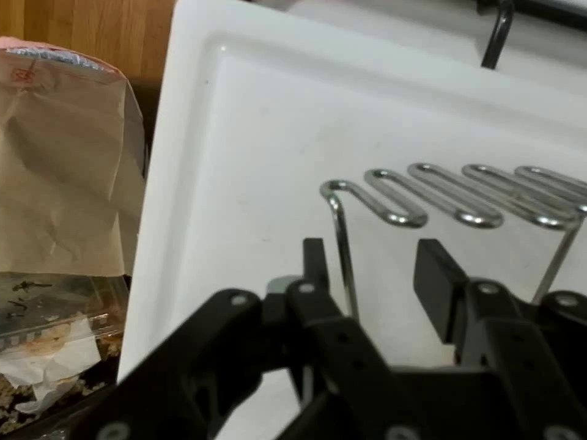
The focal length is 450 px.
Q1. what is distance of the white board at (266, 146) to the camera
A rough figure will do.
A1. 0.19 m

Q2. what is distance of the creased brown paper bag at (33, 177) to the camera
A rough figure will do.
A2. 0.38 m

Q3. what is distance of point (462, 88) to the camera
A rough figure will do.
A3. 0.18 m

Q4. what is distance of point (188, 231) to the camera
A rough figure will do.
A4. 0.20 m

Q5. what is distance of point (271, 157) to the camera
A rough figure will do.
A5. 0.19 m

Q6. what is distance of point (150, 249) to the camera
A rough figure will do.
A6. 0.20 m

